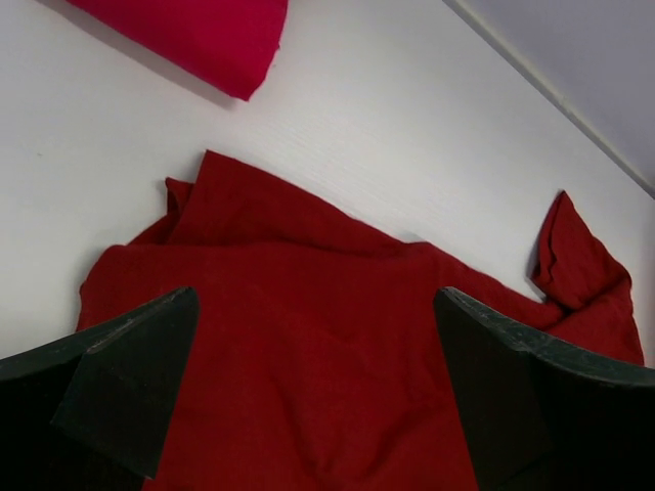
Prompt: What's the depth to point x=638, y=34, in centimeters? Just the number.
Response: 42.7

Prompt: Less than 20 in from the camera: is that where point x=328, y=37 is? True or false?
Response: true

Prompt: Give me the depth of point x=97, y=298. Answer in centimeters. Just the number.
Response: 22.5

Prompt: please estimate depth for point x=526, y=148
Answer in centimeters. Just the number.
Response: 45.8

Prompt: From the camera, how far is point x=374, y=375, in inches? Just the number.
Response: 12.1

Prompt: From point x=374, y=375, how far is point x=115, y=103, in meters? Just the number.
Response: 0.262

